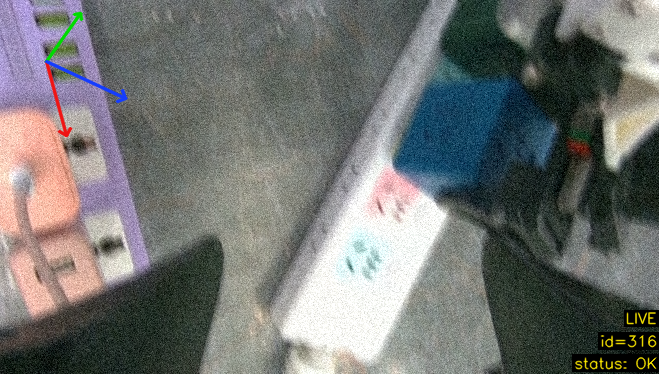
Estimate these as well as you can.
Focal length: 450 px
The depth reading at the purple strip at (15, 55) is 0.194m.
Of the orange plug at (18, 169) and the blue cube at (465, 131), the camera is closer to the orange plug.
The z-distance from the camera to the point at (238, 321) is 0.288m.
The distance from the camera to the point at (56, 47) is 0.204m.
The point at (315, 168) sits 0.295m from the camera.
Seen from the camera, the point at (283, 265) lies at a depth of 0.296m.
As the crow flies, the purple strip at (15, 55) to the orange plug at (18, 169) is 0.065m.
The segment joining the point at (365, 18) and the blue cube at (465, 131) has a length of 0.112m.
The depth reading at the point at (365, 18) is 0.293m.
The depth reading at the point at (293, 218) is 0.294m.
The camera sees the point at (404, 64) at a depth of 0.298m.
